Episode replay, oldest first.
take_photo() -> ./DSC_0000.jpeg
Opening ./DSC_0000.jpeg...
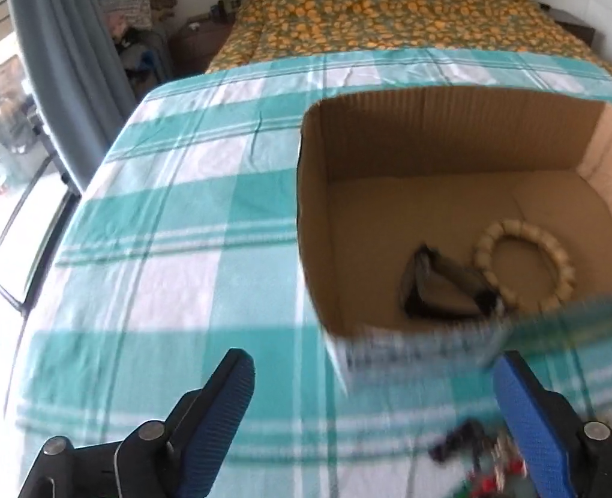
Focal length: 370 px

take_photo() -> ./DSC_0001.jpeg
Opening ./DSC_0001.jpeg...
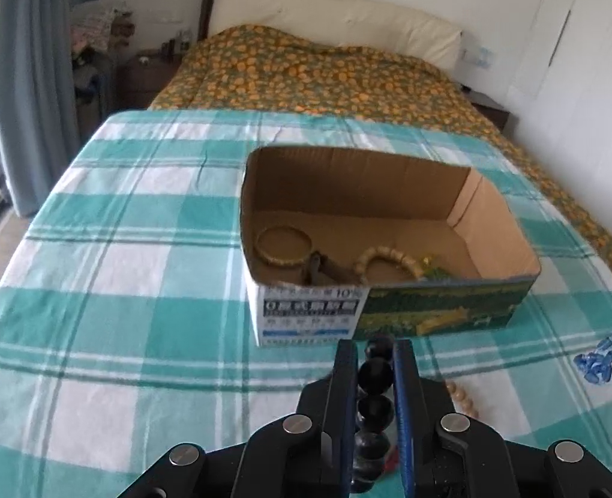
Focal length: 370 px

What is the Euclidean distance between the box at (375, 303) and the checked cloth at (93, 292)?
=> Going straight from the box at (375, 303) to the checked cloth at (93, 292) covers 0.282 m.
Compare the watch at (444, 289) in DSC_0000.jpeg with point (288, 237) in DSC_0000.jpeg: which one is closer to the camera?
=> In the comparison between the watch at (444, 289) in DSC_0000.jpeg and point (288, 237) in DSC_0000.jpeg, the closer to the camera is the watch at (444, 289) in DSC_0000.jpeg.
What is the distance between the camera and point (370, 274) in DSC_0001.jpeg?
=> The estimated depth of point (370, 274) in DSC_0001.jpeg from the camera is 0.402 m.
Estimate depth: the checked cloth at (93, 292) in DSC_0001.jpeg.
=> The scene depth at the checked cloth at (93, 292) in DSC_0001.jpeg is 0.338 m.
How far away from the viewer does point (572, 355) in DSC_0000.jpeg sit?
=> From where the picture was taken, point (572, 355) in DSC_0000.jpeg is about 0.205 m away.
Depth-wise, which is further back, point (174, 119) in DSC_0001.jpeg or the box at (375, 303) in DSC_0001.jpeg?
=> Looking at point (174, 119) in DSC_0001.jpeg and the box at (375, 303) in DSC_0001.jpeg, the one further back is point (174, 119) in DSC_0001.jpeg.
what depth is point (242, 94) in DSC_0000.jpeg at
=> Point (242, 94) in DSC_0000.jpeg sits 0.512 m from the camera.
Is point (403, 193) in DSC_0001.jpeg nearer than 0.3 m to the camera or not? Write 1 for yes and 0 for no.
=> 0
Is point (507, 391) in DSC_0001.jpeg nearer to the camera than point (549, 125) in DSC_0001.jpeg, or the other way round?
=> The nearer to the camera, of point (549, 125) in DSC_0001.jpeg and point (507, 391) in DSC_0001.jpeg, is point (507, 391) in DSC_0001.jpeg.
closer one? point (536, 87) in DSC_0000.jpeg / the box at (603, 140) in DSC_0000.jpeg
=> In the depth comparison of point (536, 87) in DSC_0000.jpeg and the box at (603, 140) in DSC_0000.jpeg, the closer one is the box at (603, 140) in DSC_0000.jpeg.
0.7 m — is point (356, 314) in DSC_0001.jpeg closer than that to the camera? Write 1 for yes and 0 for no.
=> 1
